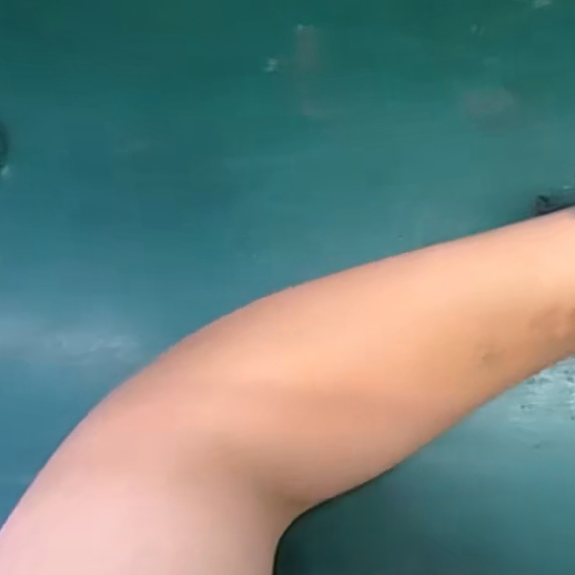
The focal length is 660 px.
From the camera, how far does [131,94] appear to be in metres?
0.36

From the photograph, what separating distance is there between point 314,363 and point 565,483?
0.477 feet

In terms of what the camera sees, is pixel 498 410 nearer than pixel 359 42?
Yes

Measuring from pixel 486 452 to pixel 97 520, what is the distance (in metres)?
0.18

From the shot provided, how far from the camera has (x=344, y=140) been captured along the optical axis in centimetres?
34.0

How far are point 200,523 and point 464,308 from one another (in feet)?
0.41

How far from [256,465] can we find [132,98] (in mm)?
219

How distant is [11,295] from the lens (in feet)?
1.12

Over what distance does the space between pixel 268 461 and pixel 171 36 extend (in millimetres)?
238

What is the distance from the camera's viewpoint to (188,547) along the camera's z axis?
7.99 inches

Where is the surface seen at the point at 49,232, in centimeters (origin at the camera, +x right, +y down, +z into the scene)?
(-11.9, -2.6, 35.2)

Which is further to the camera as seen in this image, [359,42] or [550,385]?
[359,42]

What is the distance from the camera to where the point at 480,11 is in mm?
343

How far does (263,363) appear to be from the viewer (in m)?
0.24

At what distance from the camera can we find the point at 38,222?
354 mm

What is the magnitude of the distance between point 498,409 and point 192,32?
0.807ft

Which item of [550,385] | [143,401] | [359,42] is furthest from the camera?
[359,42]

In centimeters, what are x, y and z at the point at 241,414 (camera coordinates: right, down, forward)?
(-1.6, 4.5, 23.1)

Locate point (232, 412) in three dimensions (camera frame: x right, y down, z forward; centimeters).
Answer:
(-1.9, 4.5, 23.1)

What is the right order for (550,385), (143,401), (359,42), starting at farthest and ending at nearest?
(359,42)
(550,385)
(143,401)

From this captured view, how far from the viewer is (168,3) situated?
1.207 feet

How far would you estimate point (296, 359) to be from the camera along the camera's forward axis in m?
0.24
